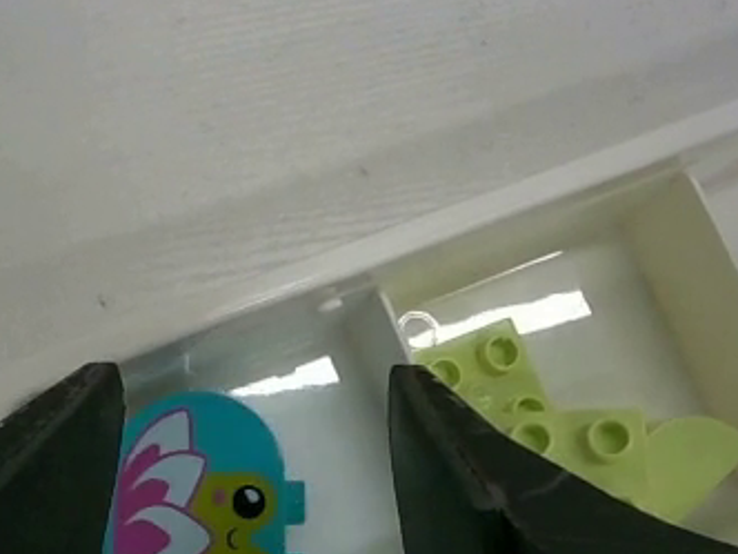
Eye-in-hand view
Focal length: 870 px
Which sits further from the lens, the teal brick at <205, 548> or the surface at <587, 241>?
Farther: the surface at <587, 241>
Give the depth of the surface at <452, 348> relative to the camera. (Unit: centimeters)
Somewhere near 21.2cm.
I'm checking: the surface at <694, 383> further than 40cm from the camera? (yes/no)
no
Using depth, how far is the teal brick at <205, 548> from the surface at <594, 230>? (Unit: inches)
Straight line: 5.3in.
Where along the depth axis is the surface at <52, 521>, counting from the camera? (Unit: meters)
The camera is 0.102m from the surface at <52, 521>.
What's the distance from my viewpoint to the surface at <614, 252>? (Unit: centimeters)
Its depth is about 25.1cm.
